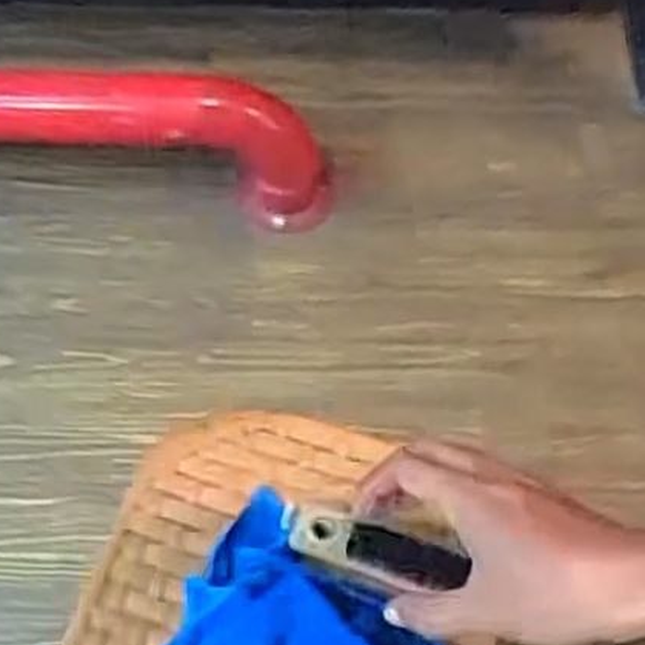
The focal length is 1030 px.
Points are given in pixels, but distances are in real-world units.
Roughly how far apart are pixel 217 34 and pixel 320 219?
39.4 centimetres

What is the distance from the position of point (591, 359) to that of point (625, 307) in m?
0.092

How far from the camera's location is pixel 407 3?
1.481 meters

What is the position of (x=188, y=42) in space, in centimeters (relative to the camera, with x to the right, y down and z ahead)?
(-20.2, -42.3, 153.7)

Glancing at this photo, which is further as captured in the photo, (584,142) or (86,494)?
(584,142)

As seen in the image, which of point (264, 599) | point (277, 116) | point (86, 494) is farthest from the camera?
point (277, 116)

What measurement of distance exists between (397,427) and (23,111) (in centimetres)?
57.7

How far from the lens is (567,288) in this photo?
4.330 feet

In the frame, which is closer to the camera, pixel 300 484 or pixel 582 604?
pixel 582 604

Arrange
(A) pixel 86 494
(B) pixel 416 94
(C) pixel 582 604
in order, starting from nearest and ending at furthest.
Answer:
(C) pixel 582 604 < (A) pixel 86 494 < (B) pixel 416 94

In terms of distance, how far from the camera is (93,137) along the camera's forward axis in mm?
1275

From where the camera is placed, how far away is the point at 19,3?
1433mm

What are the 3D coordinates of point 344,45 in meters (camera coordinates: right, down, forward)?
(0.032, -0.421, 1.567)

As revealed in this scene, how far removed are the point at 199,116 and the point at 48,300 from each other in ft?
0.977

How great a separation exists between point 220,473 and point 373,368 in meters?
0.574

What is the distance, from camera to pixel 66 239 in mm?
1294

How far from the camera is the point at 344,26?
5.018 ft

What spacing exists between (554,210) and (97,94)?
60.2 centimetres

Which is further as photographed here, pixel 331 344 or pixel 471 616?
pixel 331 344

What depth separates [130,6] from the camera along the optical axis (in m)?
1.476

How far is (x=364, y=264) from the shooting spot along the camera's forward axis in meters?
1.311

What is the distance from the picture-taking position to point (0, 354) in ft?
3.998

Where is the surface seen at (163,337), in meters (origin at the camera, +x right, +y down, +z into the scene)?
(-0.192, 0.019, 1.240)
